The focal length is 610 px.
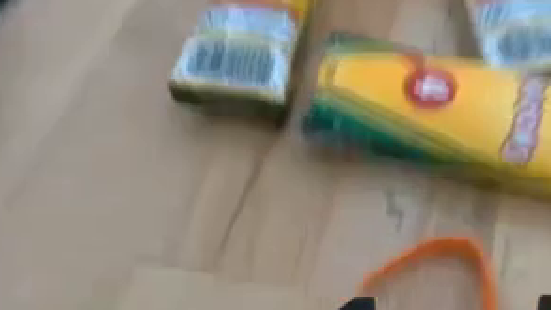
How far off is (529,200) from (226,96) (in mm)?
96

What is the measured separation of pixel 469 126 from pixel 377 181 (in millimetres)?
32

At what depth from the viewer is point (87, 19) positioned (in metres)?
0.240

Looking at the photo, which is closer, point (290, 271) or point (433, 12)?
point (290, 271)

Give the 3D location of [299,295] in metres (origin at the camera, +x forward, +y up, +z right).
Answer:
(0.160, -0.037, 0.007)

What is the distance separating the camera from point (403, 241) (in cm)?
16.6

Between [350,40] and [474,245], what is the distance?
74mm

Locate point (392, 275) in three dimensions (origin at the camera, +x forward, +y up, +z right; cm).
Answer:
(16.0, -3.3, 3.1)

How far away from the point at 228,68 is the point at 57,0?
9.2cm

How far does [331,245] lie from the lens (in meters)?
0.169

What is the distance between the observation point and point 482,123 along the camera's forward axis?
164mm

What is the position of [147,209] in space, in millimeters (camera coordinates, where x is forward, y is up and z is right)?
(184, -16, -36)

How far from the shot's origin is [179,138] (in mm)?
200

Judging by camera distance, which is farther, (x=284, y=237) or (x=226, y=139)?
(x=226, y=139)

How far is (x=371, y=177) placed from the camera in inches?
7.15

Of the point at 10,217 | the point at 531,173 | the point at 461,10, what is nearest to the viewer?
the point at 531,173

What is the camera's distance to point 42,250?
0.179 meters

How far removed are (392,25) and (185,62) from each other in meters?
0.076

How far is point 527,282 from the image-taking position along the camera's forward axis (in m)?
0.154

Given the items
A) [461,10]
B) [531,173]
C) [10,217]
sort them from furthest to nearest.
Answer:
1. [461,10]
2. [10,217]
3. [531,173]

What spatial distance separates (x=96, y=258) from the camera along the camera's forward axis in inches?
6.91

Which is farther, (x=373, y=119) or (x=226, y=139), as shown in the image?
(x=226, y=139)

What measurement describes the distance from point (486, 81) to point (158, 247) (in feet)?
0.339
